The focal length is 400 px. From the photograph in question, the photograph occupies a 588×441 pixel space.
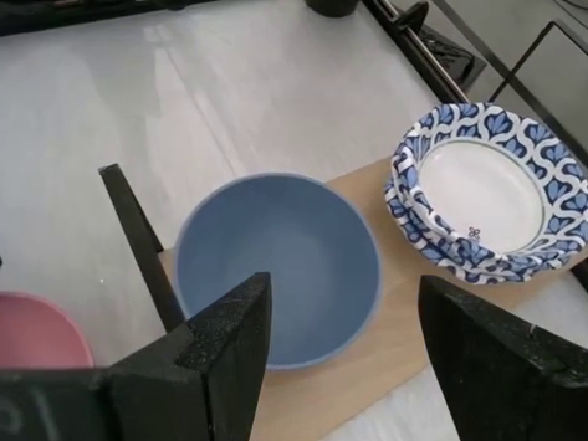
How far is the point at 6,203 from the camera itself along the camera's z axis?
0.404 metres

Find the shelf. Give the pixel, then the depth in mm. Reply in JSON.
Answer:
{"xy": [398, 338], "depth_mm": 344}

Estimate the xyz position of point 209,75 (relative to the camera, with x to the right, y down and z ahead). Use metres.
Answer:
(-0.107, -0.186, 0.514)

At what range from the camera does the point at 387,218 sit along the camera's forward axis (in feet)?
1.301

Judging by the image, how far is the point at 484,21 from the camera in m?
2.069

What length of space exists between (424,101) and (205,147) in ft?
1.002

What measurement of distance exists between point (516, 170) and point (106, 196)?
1.394 ft

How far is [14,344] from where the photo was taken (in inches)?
13.02

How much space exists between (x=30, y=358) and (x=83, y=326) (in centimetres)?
4.4

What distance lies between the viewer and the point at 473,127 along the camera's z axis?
0.402m

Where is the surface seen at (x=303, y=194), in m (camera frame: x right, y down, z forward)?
(0.008, -0.021, 0.320)

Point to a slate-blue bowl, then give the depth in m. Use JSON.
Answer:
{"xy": [277, 263], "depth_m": 0.325}

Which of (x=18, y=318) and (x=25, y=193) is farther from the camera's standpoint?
(x=25, y=193)

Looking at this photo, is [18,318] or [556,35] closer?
[18,318]

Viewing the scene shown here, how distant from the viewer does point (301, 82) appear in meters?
0.529

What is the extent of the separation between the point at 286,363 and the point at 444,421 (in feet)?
0.625

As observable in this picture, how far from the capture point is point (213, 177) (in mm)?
443

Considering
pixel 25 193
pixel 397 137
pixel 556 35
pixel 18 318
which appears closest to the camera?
pixel 18 318

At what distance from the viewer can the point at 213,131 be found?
0.473 m
